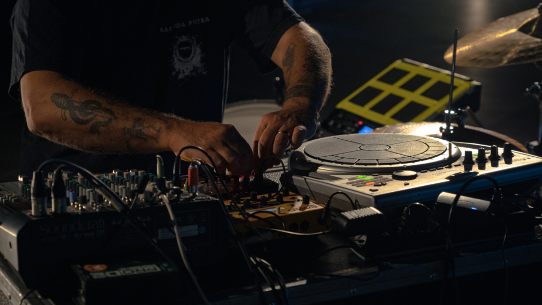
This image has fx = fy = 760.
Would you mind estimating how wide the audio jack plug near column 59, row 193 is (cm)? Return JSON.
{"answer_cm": 1.9}

